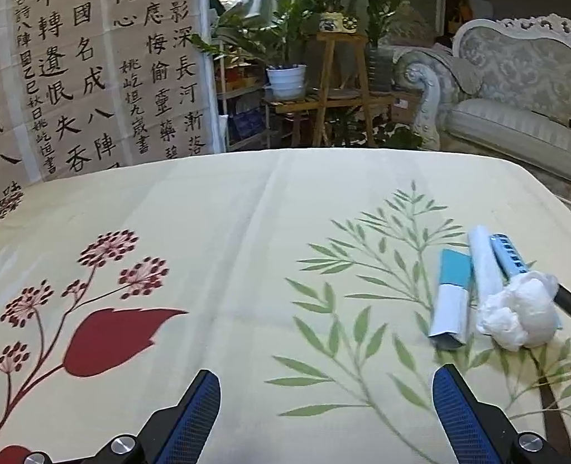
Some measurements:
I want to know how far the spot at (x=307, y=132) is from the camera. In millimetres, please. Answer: 1508 mm
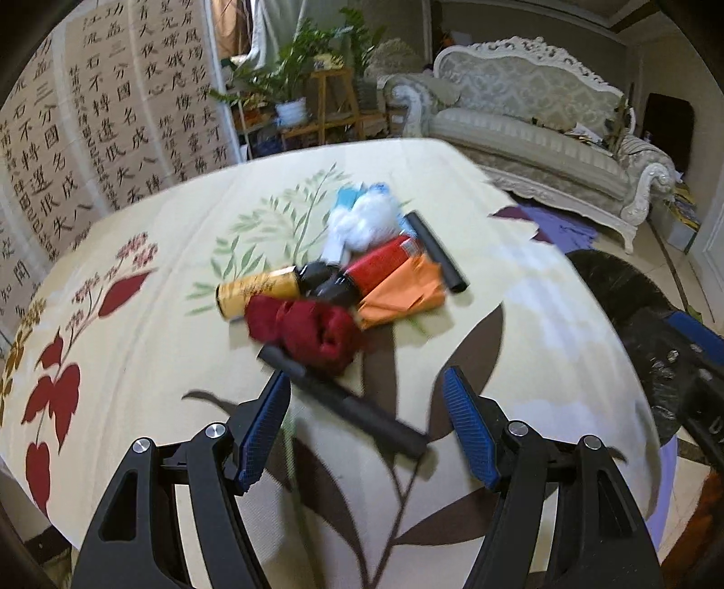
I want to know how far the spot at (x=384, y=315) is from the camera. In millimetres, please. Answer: 146 mm
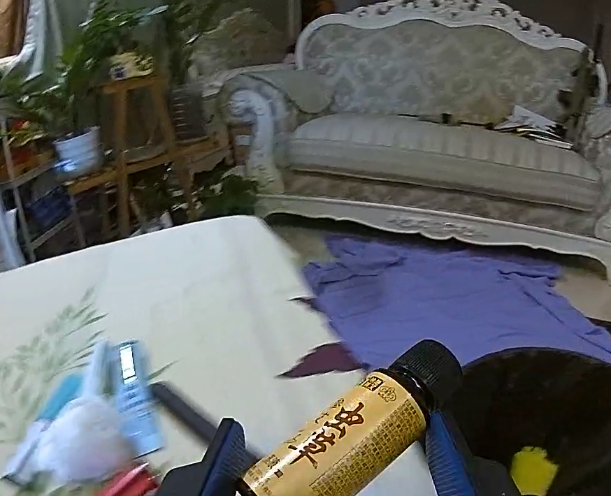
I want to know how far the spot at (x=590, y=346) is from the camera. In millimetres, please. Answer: 1123 mm
